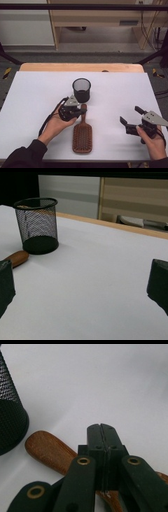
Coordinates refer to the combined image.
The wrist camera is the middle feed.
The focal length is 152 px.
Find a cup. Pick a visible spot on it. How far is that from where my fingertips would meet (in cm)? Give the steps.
Where the fingertips would meet: pixel (78, 267), depth ≈ 11.2 cm
Cup: pixel (37, 224), depth ≈ 29.0 cm
Forward = object depth - fingertip depth = 29.0 - 11.2 = 17.8 cm
Right of the fingertips ≈ -6.4 cm
Down from the fingertips ≈ -6.8 cm
Distance = √(forward² + right² + down²) = √(17.8² + (-6.4)² + (-6.8)²) = 20.1 cm
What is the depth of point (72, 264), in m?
0.291
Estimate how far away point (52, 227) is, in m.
0.311
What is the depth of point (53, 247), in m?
0.329
